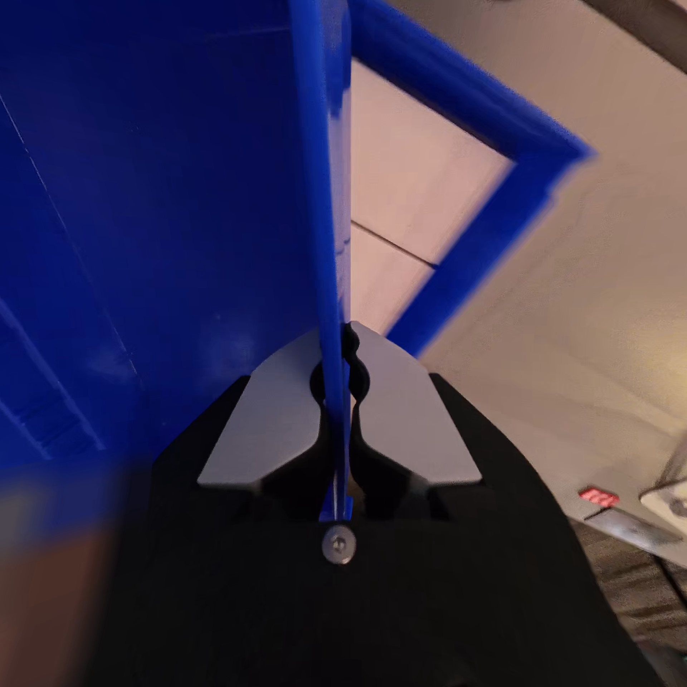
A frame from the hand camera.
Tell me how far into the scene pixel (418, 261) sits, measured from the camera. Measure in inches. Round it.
12
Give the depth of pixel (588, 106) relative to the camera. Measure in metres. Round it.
0.26
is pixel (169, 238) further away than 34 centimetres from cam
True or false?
False
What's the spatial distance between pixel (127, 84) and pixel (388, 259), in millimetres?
228
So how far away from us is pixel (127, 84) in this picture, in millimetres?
135
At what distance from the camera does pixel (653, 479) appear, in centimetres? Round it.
54
